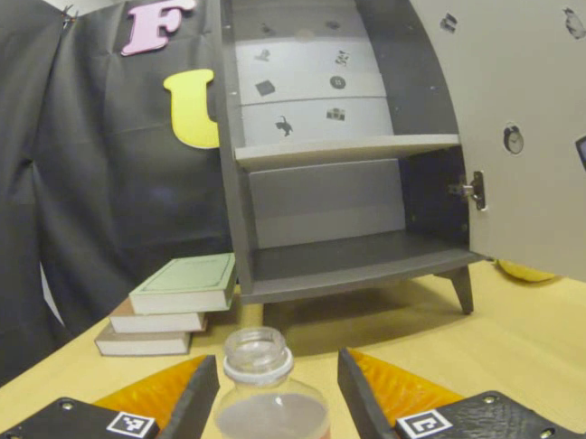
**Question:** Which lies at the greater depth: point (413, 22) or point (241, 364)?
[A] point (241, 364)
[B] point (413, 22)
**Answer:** B

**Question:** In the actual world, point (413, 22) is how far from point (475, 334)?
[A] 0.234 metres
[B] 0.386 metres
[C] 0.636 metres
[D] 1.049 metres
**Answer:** C

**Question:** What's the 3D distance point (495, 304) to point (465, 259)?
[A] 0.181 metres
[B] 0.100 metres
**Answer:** A

